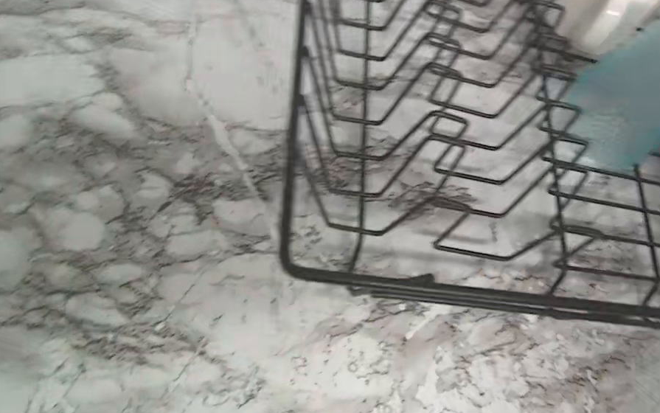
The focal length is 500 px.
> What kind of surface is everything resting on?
A marble-patterned surface
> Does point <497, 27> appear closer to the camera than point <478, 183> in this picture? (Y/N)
N.
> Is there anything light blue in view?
Yes, there is something light blue at the right edge.
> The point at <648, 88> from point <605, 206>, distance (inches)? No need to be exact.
4 inches.
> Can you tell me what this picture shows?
A dark wire rack stands on a white and grey marble-patterned surface, with a light blue object partly in view at the upper right.
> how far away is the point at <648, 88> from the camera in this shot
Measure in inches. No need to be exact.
12 inches.
